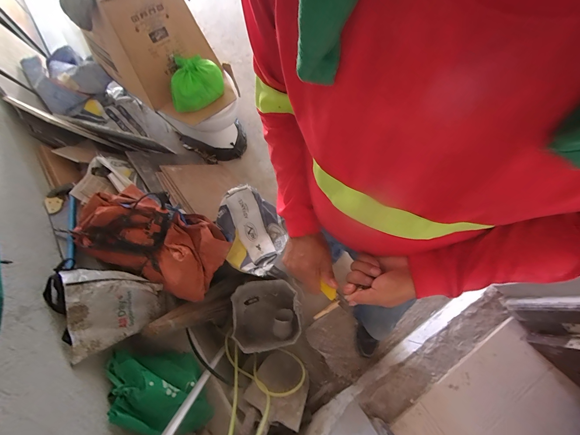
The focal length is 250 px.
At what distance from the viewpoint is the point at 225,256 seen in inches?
40.28

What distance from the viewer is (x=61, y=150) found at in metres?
1.214

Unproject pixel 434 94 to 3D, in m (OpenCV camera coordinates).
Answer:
(0.104, -0.089, 0.178)

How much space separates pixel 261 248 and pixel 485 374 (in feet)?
3.320

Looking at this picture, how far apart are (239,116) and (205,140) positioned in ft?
1.171

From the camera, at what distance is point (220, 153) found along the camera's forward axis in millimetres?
1577

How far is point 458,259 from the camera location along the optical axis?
322 mm

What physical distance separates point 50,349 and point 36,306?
142 mm

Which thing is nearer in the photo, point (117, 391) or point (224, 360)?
point (117, 391)

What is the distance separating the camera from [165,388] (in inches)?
32.51

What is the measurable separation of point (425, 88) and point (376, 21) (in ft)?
0.190

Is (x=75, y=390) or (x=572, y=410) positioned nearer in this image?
(x=75, y=390)

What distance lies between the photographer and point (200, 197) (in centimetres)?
136.3

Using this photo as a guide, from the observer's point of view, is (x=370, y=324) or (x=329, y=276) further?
(x=370, y=324)

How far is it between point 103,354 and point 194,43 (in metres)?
1.438

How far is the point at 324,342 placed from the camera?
3.942ft

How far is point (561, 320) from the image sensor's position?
0.858 meters

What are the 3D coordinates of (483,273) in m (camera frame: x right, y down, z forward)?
(0.239, 0.069, 0.305)

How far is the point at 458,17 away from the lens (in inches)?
5.83

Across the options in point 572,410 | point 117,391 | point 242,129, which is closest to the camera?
point 117,391

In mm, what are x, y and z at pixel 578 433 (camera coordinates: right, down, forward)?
(1038, 777, 889)

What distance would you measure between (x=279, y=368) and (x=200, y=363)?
0.408m

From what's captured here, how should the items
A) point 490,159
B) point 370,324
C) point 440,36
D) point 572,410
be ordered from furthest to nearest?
point 572,410, point 370,324, point 490,159, point 440,36
